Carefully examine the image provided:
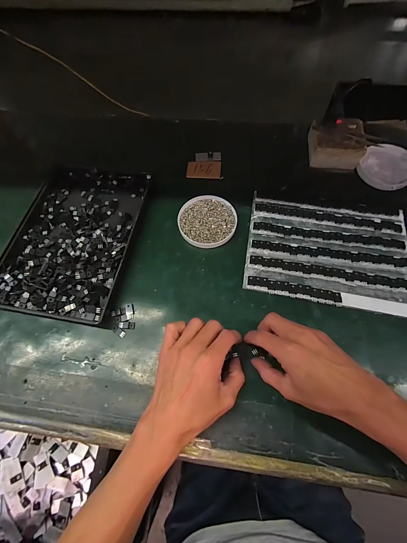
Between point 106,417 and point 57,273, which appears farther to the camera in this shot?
point 57,273

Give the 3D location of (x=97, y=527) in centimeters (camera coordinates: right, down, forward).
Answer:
(-10.6, 25.6, 24.1)

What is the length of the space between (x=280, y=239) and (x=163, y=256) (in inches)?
7.54

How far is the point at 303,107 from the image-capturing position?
146.7 cm

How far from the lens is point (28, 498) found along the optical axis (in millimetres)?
430

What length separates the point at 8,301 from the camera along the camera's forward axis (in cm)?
35.5

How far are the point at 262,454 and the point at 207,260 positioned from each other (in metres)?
0.26

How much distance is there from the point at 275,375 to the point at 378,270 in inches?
9.12

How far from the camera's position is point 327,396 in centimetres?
24.1

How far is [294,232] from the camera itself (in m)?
0.39

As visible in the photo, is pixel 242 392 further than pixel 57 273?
No

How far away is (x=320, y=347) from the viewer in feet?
0.83

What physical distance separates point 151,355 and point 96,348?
80 mm

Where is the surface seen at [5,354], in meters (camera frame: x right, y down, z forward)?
(-0.282, 0.118, 0.345)

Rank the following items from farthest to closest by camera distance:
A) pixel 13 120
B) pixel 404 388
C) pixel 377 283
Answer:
1. pixel 13 120
2. pixel 377 283
3. pixel 404 388

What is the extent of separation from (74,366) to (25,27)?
7.587ft

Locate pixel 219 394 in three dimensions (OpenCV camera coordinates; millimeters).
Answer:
(17, 134, 265)

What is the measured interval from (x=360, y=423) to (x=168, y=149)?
1.715ft

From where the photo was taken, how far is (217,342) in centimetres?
27.4

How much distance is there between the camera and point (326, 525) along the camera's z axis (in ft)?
1.17

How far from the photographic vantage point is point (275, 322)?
0.29 m

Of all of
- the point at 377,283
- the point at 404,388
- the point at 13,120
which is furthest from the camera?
the point at 13,120

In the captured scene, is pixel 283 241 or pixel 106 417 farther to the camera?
pixel 283 241
